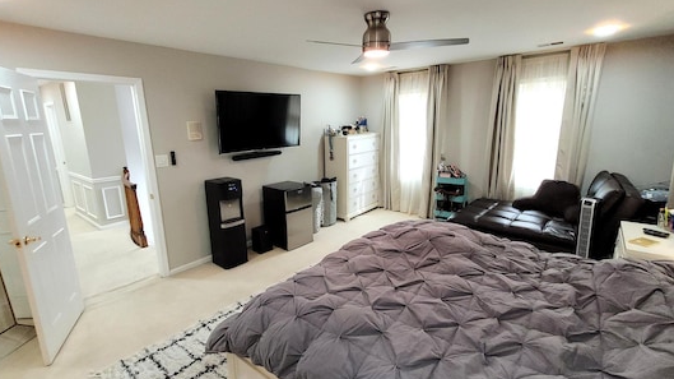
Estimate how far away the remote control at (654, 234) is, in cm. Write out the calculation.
Edge pixels: (642, 229), (669, 235)
Physical size parallel to the image plane ≈ 21.3 cm
Size in pixels = √((669 - 642)² + (235 - 229)²) = 28 px
Focal length ≈ 310 px
Depth = focal length · physical size / size in pixels = 310 · 21.3 / 28 = 235.8 cm
